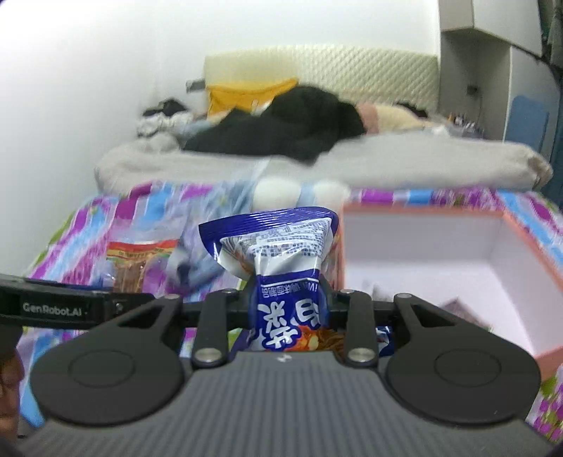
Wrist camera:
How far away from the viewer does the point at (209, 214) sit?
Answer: As far as I can tell, the point at (209, 214) is 523 millimeters from the camera.
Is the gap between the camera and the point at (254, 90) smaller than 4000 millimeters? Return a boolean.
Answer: True
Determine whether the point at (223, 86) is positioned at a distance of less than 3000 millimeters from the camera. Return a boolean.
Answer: True
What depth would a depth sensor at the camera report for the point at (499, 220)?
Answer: The point at (499, 220) lies at roughly 369 millimeters from the camera.
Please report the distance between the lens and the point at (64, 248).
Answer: The distance from the camera to the point at (64, 248) is 516 millimeters.
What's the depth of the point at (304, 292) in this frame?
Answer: In this image, the depth of the point at (304, 292) is roughly 121 millimeters.
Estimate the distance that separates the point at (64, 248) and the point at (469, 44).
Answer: The segment joining the point at (64, 248) and the point at (469, 44) has a length of 2688 millimeters.
